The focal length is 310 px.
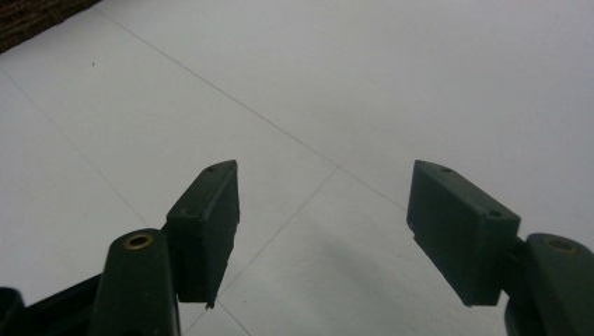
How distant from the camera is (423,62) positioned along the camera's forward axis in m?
0.21

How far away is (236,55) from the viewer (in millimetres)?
233

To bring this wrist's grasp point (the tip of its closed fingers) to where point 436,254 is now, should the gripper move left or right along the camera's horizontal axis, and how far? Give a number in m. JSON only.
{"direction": "right", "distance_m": 0.031}

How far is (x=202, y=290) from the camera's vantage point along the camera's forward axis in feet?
0.23

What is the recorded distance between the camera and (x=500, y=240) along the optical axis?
6.8 cm

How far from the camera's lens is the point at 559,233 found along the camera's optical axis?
0.469 feet

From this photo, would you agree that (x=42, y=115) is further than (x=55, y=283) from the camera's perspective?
Yes

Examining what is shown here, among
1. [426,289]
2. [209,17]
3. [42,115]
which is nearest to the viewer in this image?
[426,289]

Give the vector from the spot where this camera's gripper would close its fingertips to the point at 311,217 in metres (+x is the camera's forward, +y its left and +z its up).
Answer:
(0.044, 0.001, -0.019)

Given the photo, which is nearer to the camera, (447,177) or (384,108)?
(447,177)

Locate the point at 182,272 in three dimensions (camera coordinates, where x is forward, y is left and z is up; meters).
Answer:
(0.070, 0.026, -0.024)

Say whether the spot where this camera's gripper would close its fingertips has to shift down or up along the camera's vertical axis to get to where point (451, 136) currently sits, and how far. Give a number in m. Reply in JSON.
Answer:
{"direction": "up", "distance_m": 0.025}

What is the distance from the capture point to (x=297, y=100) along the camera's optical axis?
0.20 metres

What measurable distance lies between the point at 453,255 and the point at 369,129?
0.12 metres

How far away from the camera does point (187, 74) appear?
0.738ft

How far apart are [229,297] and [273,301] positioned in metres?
0.02

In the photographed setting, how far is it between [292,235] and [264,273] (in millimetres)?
22

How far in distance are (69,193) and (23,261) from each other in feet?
0.13

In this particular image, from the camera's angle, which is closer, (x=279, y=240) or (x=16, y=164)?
(x=279, y=240)

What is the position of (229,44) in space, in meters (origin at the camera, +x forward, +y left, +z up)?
(0.241, 0.054, 0.098)

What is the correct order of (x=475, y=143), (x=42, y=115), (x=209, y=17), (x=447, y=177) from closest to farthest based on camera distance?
(x=447, y=177) → (x=475, y=143) → (x=42, y=115) → (x=209, y=17)

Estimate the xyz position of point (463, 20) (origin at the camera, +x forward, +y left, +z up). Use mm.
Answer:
(236, -130, 115)

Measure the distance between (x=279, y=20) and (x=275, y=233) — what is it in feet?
0.61

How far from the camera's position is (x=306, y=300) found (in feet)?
0.45

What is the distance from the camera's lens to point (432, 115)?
0.616 feet

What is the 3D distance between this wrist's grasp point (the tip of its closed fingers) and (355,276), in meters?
0.05

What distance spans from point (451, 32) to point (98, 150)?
0.26m
